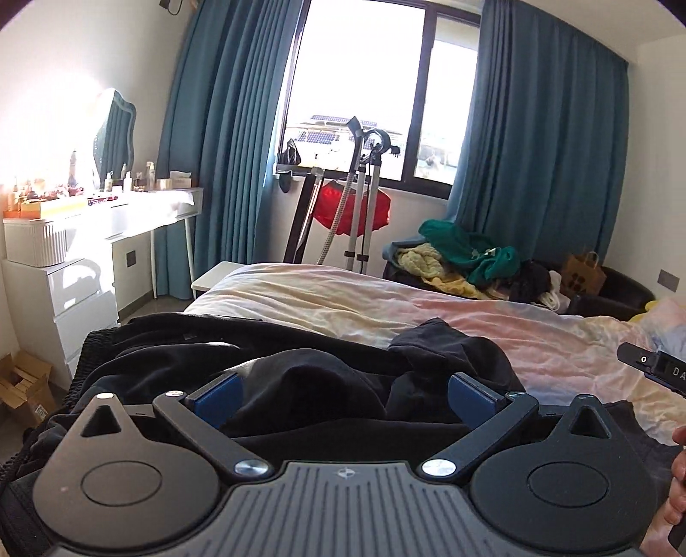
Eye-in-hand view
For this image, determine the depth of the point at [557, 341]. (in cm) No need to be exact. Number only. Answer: 62
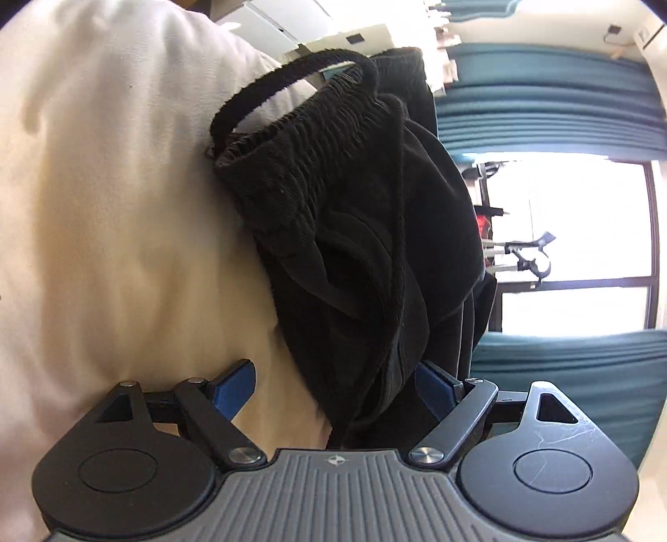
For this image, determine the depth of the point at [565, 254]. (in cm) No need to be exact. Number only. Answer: 169
